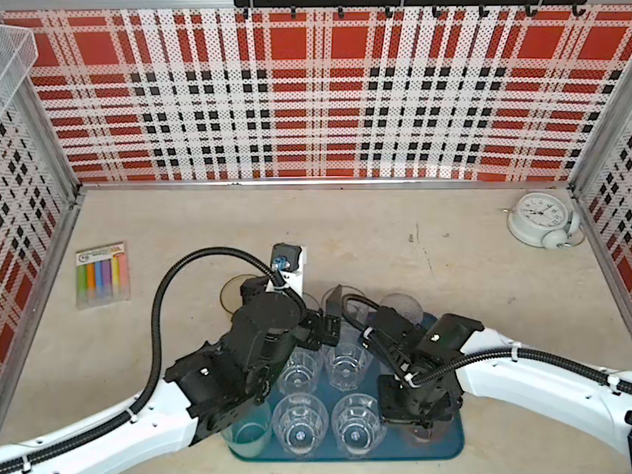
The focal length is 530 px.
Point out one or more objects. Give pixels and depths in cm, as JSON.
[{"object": "white alarm clock", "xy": [539, 218], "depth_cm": 111.3}]
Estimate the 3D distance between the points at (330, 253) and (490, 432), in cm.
44.3
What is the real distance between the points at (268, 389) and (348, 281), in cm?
48.3
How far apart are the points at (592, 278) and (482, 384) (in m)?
0.642
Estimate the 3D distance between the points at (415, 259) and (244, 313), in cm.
61.6
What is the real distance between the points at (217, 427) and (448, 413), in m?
0.345
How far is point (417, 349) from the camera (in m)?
0.614
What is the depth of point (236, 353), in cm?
57.5
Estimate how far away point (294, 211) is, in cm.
120.0
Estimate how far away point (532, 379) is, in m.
0.520
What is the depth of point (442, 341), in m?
0.605
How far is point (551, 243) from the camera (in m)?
1.075
